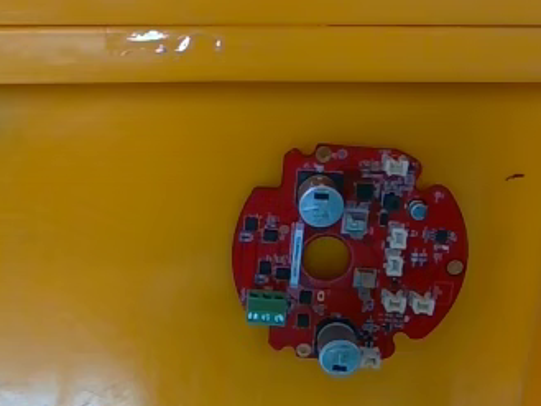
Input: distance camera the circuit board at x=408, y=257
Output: 10 inches.
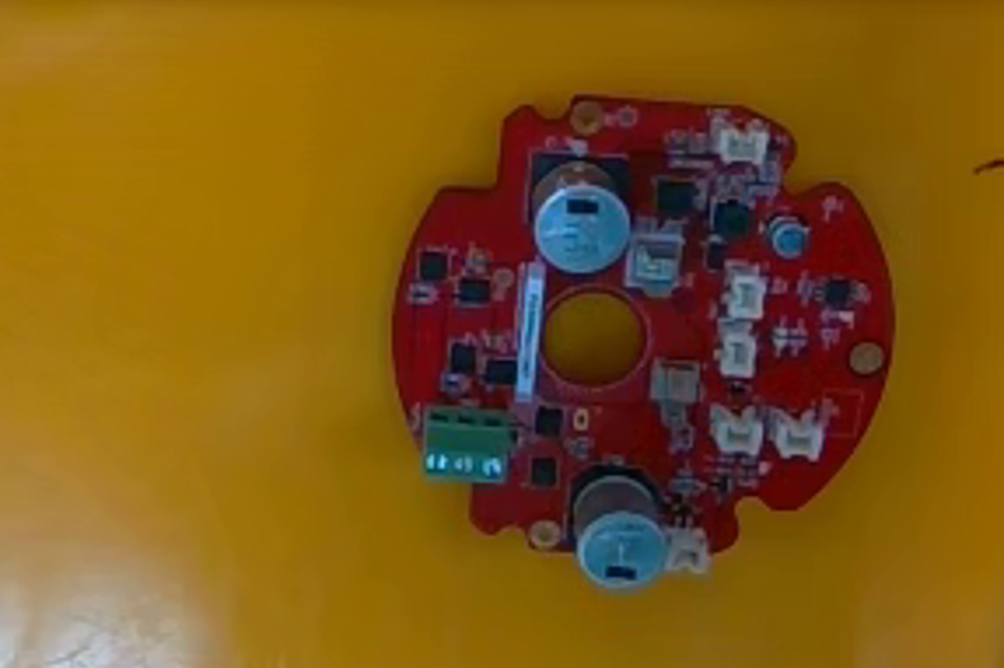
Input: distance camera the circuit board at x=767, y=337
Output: 10 inches.
